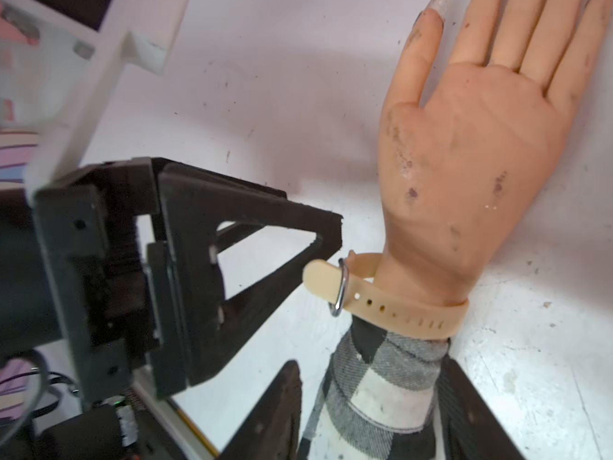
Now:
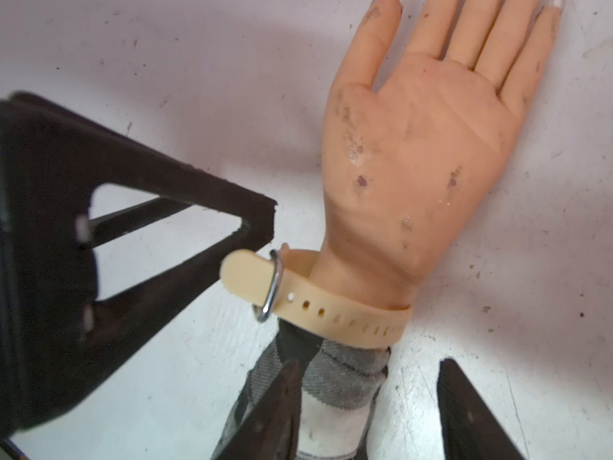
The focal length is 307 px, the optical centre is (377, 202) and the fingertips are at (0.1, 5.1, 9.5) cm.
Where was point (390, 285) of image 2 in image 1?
[444, 283]
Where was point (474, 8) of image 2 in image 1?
[516, 9]
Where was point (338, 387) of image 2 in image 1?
[402, 370]
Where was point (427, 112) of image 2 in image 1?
[472, 122]
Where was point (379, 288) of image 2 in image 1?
[435, 286]
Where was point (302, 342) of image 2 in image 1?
[371, 332]
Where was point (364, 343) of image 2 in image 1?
[420, 335]
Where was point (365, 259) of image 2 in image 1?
[420, 261]
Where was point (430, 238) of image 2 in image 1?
[478, 241]
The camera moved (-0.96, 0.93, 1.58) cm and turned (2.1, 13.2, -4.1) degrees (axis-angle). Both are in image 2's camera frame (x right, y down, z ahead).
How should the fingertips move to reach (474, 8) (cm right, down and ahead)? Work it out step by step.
In image 1: (516, 9)
Lens distortion: small
Without the rotation = (516, 9) rotated by (-2.1, -13.2, 4.1) degrees = (447, 45)
Parallax in y = 45 − 8 = 37 px
Pixels from centre = 45 − 202 = -157 px
Depth = (focal length × move down − pixels from centre × move ahead) ÷ parallax = (307 × 0.93 − (-157) × 1.58) ÷ 37 = (285.51 − (-248.06)) ÷ 37 = 533.57 ÷ 37 = 14.4 cm
Right of the camera ≈ 4.6 cm
Down from the camera ≈ -8.5 cm
Offset = (right, down, depth) − fingertips = (4.6, -8.5, 14.4) − (0.1, 5.1, 9.5) = (4.5, -13.6, 4.9) cm
Would closing now pinch that exact spot? no
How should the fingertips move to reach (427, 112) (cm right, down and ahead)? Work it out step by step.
In image 1: (472, 122)
Lens distortion: small
Without the rotation = (472, 122) rotated by (-2.1, -13.2, 4.1) degrees = (403, 141)
Parallax in y = 141 − 112 = 29 px
Pixels from centre = 141 − 202 = -61 px
Depth = (focal length × move down − pixels from centre × move ahead) ÷ parallax = (307 × 0.93 − (-61) × 1.58) ÷ 29 = (285.51 − (-96.38)) ÷ 29 = 381.89 ÷ 29 = 13.2 cm
Right of the camera ≈ 2.2 cm
Down from the camera ≈ -3.6 cm
Offset = (right, down, depth) − fingertips = (2.2, -3.6, 13.2) − (0.1, 5.1, 9.5) = (2.1, -8.7, 3.7) cm
Would closing now pinch that exact spot? no
